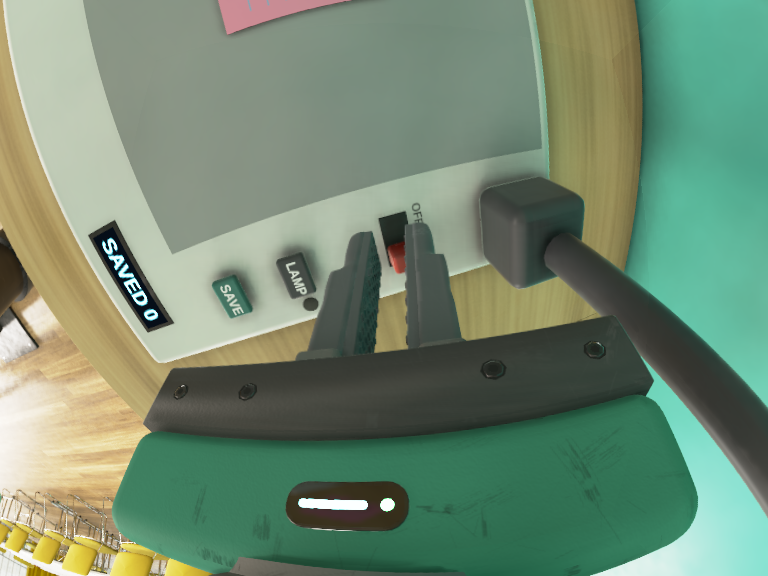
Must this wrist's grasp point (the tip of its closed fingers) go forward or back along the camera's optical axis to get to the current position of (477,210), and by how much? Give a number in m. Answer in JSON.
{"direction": "forward", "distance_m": 0.041}

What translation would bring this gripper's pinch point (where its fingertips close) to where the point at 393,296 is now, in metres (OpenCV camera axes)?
(0.003, 0.025, 0.091)

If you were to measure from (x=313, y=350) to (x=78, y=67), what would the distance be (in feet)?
0.618

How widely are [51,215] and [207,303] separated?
138 mm

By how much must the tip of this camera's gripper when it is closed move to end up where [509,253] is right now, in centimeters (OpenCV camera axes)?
(6.1, 0.1, 1.4)

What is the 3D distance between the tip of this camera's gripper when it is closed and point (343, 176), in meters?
0.047

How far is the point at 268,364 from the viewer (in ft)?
0.236

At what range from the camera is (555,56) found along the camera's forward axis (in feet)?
0.548

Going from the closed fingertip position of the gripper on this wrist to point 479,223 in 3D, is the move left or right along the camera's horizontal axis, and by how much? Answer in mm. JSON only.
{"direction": "right", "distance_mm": 54}

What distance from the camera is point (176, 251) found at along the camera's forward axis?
0.163 meters

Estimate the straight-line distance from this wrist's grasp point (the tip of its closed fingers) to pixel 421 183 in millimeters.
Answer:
48

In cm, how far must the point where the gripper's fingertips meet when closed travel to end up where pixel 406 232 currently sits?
1.5

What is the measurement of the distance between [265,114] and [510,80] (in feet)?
0.426

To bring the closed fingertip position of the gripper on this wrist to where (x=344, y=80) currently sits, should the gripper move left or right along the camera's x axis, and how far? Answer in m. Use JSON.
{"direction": "left", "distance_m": 0.023}

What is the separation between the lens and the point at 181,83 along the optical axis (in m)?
0.119

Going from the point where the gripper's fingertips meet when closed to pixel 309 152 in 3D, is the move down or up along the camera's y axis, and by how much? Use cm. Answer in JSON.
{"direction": "up", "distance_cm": 4.8}

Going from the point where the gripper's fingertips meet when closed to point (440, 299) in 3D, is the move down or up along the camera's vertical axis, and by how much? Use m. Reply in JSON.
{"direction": "down", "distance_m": 0.022}

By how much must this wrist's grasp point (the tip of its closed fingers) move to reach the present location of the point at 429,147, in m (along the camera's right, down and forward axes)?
(0.020, -0.055, 0.014)

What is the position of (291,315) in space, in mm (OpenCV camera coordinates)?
(-57, 17, 203)

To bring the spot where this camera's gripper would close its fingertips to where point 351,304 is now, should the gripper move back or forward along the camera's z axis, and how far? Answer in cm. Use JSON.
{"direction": "back", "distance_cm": 4.6}
